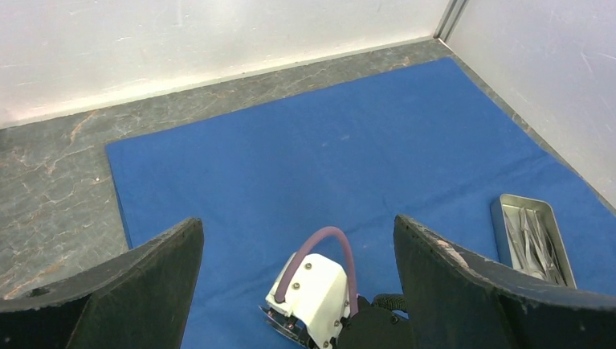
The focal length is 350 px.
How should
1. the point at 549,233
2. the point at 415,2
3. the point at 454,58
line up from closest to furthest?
the point at 549,233 → the point at 415,2 → the point at 454,58

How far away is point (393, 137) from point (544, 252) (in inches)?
11.74

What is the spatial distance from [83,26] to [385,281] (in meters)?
0.581

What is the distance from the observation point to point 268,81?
688 millimetres

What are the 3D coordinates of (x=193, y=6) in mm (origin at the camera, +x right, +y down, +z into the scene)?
(-187, -276, 568)

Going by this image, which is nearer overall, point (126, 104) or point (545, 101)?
point (126, 104)

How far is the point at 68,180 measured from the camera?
1.673 ft

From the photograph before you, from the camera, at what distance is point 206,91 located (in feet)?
2.144

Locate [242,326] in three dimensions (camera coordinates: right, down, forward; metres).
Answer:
(-0.080, 0.188, 0.421)

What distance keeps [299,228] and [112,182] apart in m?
0.292

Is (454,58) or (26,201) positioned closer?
(26,201)

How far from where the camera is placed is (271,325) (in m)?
0.426

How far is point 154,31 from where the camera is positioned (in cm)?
57.1

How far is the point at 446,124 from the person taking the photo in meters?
0.675

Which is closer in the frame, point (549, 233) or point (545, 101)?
point (549, 233)

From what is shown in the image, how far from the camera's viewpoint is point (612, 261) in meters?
0.543

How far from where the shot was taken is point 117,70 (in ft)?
1.937

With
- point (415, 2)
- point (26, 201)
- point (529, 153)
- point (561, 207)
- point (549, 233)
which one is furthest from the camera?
point (415, 2)

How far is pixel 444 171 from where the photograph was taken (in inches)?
23.84

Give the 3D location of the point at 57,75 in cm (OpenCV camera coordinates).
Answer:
(-40.6, -15.9, 55.2)

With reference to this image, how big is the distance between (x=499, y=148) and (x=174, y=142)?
0.586m

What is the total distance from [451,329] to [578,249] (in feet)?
1.986

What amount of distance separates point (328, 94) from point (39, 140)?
1.639ft
